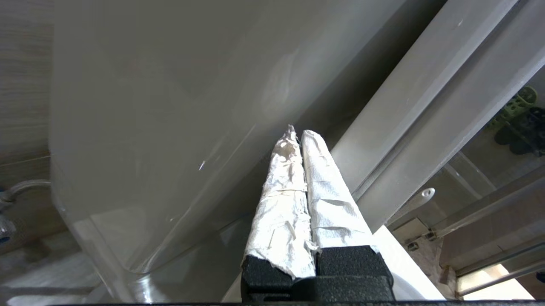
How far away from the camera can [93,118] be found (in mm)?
186

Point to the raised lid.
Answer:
[170, 106]

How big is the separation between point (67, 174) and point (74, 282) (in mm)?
466

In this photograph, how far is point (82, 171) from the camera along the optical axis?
21.6cm

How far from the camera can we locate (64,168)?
0.235 metres

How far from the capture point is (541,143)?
1222 millimetres

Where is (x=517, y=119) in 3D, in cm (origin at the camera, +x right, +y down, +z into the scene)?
(111.9, -17.5, 124.1)

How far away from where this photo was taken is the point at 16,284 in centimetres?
51.6

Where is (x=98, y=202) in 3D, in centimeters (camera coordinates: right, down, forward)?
(-13.5, 3.4, 21.3)

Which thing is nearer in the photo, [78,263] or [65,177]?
[65,177]

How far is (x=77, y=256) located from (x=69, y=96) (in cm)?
54.6

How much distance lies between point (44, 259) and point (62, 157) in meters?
0.484

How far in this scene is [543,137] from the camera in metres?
1.213

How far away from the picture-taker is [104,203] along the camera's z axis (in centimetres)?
20.9

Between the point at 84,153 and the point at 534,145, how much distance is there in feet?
5.507

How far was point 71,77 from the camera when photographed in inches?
7.42
